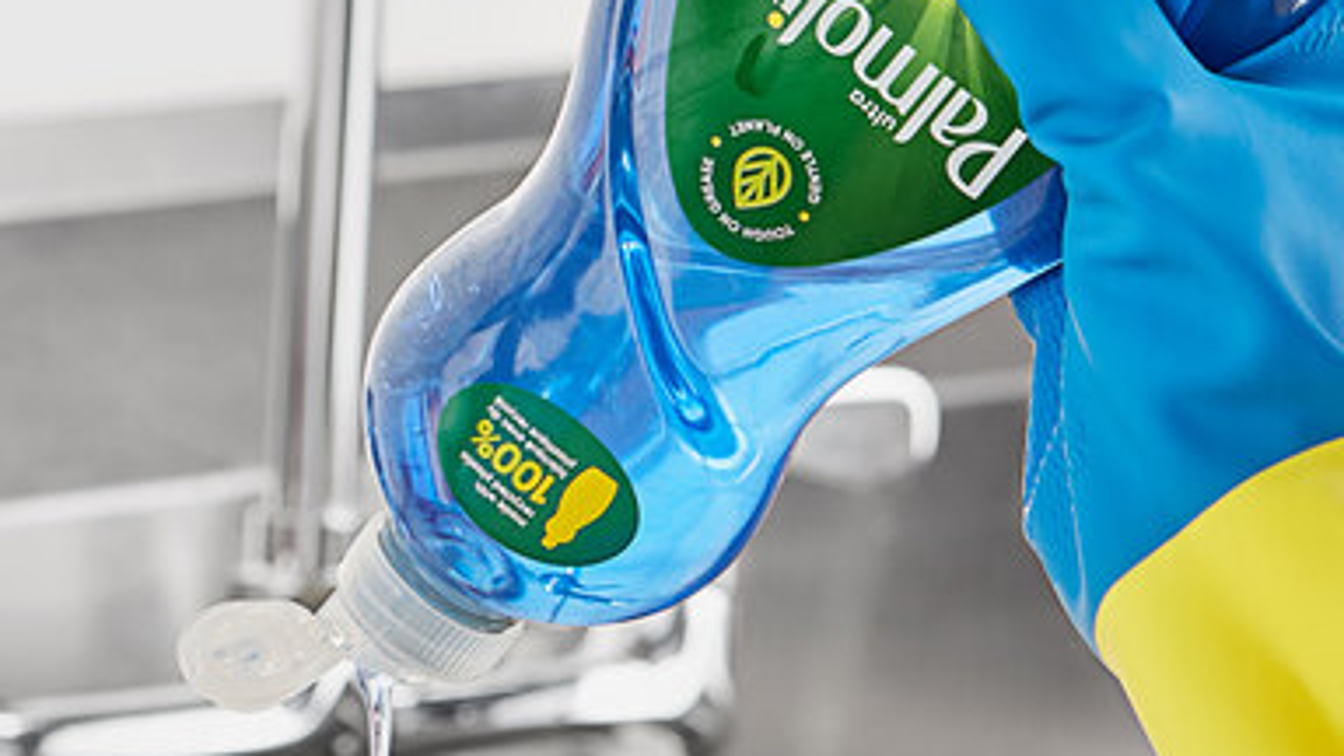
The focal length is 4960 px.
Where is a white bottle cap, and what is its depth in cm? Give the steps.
Location: (337, 635)
Opposite edges: (180, 656), (516, 624)
Apparent size = √((516 - 180)² + (656 - 624)²) = 338 px
Physical size ≈ 5.7 cm
Depth = focal length · physical size / apparent size = 4960 · 5.7 / 338 = 83.6 cm
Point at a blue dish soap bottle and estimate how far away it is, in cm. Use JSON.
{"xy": [841, 43], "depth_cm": 81.8}
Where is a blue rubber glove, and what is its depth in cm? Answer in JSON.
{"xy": [1181, 194], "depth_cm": 80.7}
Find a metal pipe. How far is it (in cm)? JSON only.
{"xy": [334, 57], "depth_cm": 114.3}
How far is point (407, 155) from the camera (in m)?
1.286
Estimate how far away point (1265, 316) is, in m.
0.807
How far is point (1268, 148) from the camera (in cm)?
82.5
